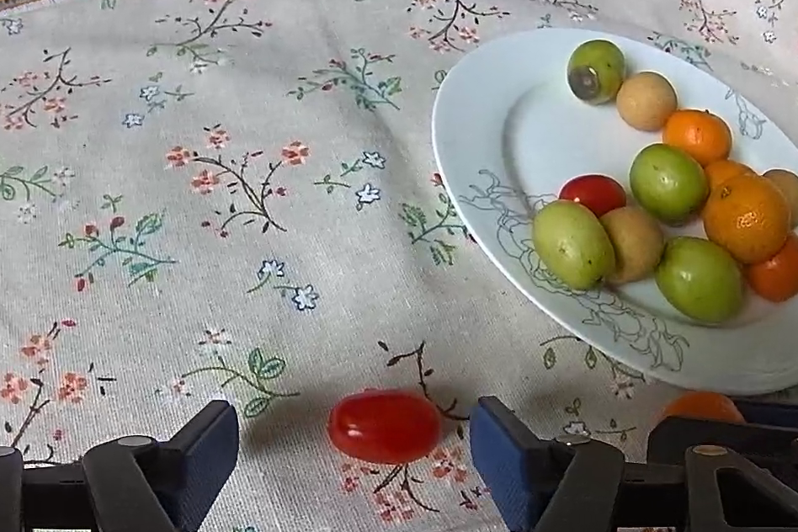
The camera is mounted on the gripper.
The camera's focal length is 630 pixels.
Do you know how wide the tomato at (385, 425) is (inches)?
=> It's about 0.8 inches across.
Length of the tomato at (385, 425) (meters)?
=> Roughly 0.034 meters.
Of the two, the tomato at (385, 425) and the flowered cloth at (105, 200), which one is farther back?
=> It would be the flowered cloth.
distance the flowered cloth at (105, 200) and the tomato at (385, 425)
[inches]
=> My estimate is 5.2 inches.
